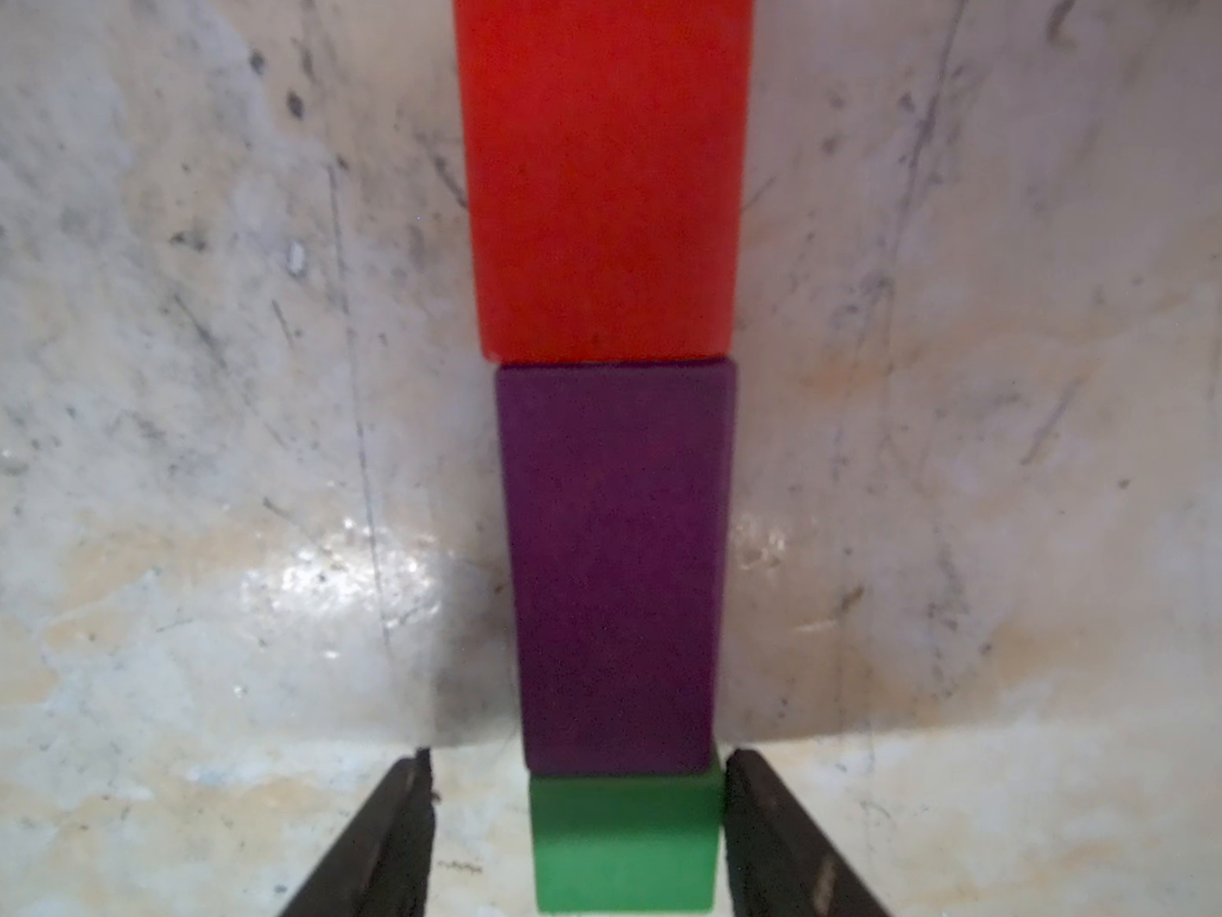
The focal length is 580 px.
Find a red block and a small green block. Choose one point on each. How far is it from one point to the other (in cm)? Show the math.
Red block: pixel (603, 161), depth ≈ 6.1 cm
Small green block: pixel (623, 844), depth ≈ 9.4 cm
Difference in the image plane ≈ 8.7 cm
Depth difference = 9.4 − 6.1 = 3.3 cm
Straight-line distance = √(difference in the image plane² + depth difference²) = √(8.7² + 3.3²) = 9.3 cm
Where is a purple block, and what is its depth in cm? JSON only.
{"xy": [617, 562], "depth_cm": 7.9}
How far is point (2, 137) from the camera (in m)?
0.07
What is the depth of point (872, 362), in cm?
8.4
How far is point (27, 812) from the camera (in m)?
0.12
